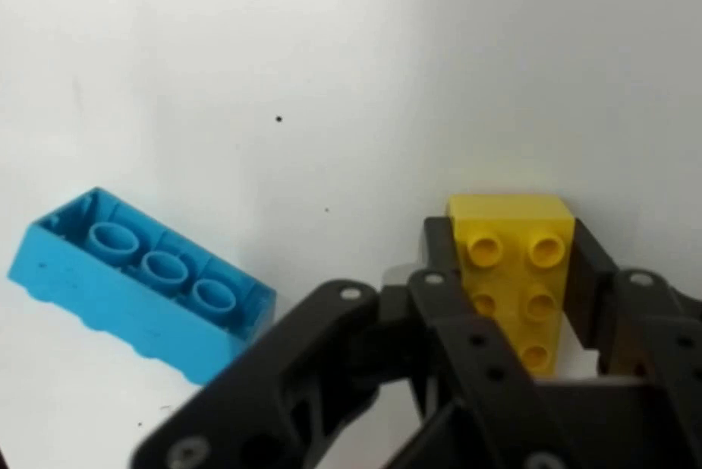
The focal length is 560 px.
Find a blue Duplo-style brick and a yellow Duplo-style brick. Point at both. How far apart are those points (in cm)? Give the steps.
Blue Duplo-style brick: pixel (127, 311), depth ≈ 15.1 cm
Yellow Duplo-style brick: pixel (511, 211), depth ≈ 15.4 cm
Offset across the image ≈ 10.8 cm
Depth offset = 15.4 - 15.1 = 0.3 cm
Total distance = √(offset across the image² + depth offset²) = √(10.8² + 0.3²) = 10.8 cm
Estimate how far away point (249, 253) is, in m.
0.179
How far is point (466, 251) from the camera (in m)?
0.151
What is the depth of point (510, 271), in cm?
15.3
